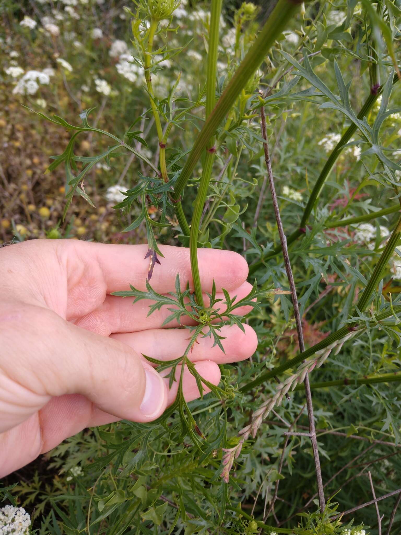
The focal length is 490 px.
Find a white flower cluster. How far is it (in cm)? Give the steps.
Pixel: (32, 82)
Opposite edges: (13, 92), (52, 70)
Span in pixels = √((52 − 13)² + (92 − 70)²) = 45 px
Actual span ≈ 5.1 cm
Depth = focal length × actual span ÷ span in pixels = 490 × 5.1 ÷ 45 = 55.5 cm
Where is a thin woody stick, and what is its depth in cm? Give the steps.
Pixel: (294, 309)
Opposite edges: (259, 91), (323, 509)
Span in pixels = √((323 − 259)² + (509 − 91)²) = 423 px
Actual span ≈ 22.4 cm
Depth = focal length × actual span ÷ span in pixels = 490 × 22.4 ÷ 423 = 25.9 cm
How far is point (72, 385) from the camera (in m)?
0.23
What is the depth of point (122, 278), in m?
0.31
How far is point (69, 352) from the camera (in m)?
0.23
